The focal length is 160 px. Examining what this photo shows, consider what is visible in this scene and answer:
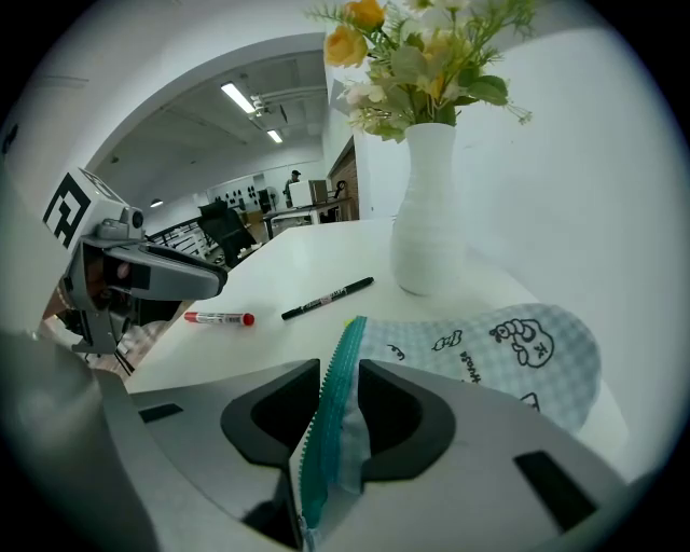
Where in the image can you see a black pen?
(329, 299)

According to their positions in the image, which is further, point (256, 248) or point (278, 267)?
point (256, 248)

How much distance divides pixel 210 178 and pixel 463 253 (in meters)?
5.750

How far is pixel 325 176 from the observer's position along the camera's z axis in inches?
152.41

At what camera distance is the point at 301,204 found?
1.607m

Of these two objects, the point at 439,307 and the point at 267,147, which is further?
the point at 267,147

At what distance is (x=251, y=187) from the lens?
3.756m

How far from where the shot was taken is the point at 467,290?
0.202m

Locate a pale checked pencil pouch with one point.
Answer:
(496,346)

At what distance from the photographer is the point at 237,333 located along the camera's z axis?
181 mm

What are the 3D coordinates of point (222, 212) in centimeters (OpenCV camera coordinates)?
(-126.5, -71.4, 144.9)

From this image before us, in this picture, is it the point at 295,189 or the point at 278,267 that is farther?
the point at 295,189

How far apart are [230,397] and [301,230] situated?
2.146ft

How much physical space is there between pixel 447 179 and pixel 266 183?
195.25 inches

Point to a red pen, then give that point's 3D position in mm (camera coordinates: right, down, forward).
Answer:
(218, 318), at (-173, 55, 195)

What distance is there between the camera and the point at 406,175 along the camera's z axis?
31.79 inches

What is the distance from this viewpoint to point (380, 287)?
23.6 centimetres

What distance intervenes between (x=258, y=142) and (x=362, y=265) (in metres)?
5.140

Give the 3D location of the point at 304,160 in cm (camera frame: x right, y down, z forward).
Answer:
(-94.2, -312.0, 363.9)

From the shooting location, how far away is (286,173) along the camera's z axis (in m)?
3.753
